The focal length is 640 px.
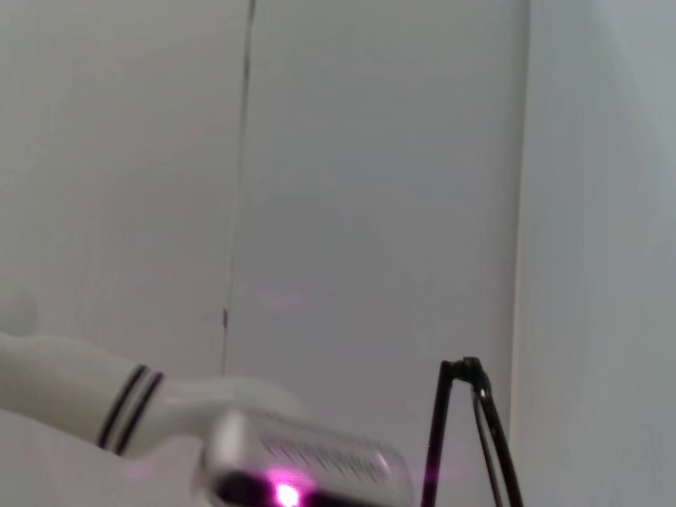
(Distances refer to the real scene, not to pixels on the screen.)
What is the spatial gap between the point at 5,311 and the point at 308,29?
1.550 feet

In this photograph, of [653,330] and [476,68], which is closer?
[653,330]

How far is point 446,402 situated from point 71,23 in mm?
629

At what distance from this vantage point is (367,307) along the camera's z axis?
0.802 m

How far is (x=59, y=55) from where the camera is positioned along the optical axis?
71.6 centimetres

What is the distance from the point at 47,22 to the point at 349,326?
19.23 inches

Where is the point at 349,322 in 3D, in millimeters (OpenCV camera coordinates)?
(5, 84, 795)

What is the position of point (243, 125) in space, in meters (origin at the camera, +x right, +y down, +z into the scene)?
(-0.121, -0.155, 0.764)

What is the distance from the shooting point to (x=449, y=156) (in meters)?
0.832

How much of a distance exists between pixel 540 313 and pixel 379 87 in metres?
0.347

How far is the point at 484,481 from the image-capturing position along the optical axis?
0.831 metres

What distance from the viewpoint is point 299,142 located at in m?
0.783

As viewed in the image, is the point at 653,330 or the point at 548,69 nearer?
the point at 653,330

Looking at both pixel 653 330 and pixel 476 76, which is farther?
pixel 476 76

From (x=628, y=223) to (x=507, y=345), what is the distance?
248mm

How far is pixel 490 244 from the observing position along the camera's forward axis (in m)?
0.848

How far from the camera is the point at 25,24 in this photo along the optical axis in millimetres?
708

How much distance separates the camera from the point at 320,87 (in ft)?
2.577

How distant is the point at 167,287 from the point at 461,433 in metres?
0.411

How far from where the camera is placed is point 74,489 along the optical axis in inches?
27.60

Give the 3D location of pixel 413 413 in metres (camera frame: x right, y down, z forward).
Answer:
(0.086, 0.201, 0.811)
